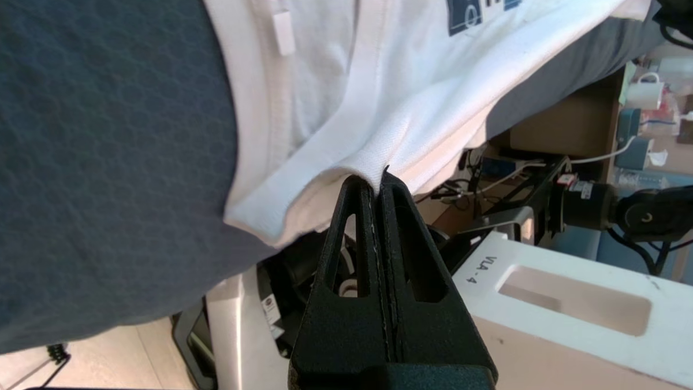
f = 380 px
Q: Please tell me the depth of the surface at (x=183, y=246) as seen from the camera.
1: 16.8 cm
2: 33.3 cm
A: 1
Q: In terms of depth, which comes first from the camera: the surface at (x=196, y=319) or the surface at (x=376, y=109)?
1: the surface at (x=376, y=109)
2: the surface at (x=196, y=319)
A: 1
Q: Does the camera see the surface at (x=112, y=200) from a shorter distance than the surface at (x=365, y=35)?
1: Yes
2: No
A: 1
